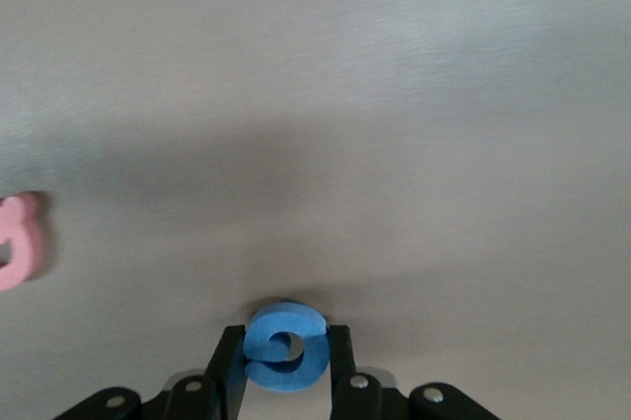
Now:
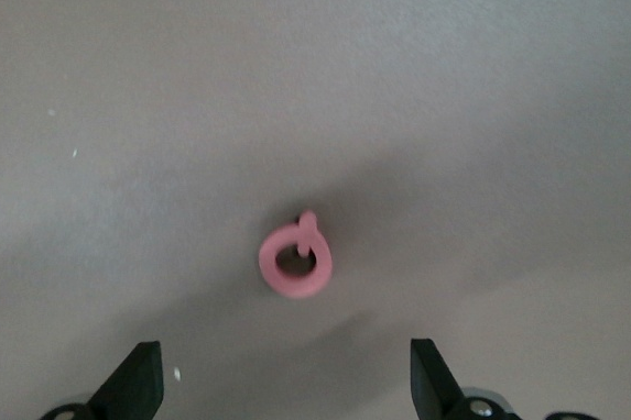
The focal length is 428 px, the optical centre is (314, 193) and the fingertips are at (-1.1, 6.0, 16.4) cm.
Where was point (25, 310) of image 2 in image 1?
out of view
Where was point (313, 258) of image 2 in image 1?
[10, 249]
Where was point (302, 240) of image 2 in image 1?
[1, 225]
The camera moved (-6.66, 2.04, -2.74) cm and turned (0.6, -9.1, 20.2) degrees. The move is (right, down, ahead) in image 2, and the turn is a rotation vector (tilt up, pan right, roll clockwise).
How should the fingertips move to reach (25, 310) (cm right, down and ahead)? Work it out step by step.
Same point in image 1: out of view, so can't triangulate
Depth ≈ 21.0 cm
Right of the camera ≈ -14.3 cm
Down from the camera ≈ 5.9 cm
Offset = (right, down, depth) − fingertips = (-14.3, 5.9, 21.0) − (-1.1, 6.0, 16.4) = (-13.2, -0.1, 4.6) cm
Between the fingers? no
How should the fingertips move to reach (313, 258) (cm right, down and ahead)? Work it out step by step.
Same point in image 1: (10, 249)
Lens distortion: small
Without the rotation = (10, 249) rotated by (-0.6, 9.1, -20.2) degrees = (135, 330)
Shift in x = 135 − 313 = -178 px
Pixels from centre = 135 − 314 = -179 px
Depth = (focal length × move right − pixels from centre × move ahead) / shift = (428 × (-6.66) − (-179) × (-2.74)) / (-178) = (-2850.48 − 490.46) / (-178) = -3340.94 / (-178) = 18.8 cm
Right of the camera = (x − centre x) × depth / focal length = (313 − 314) × 18.8 / 428 = 0.0 cm
Down from the camera = (y − centre y) × depth / focal length = (258 − 193) × 18.8 / 428 = 2.9 cm
Offset = (right, down, depth) − fingertips = (0.0, 2.9, 18.8) − (-1.1, 6.0, 16.4) = (1.1, -3.1, 2.4) cm
Between the fingers? no
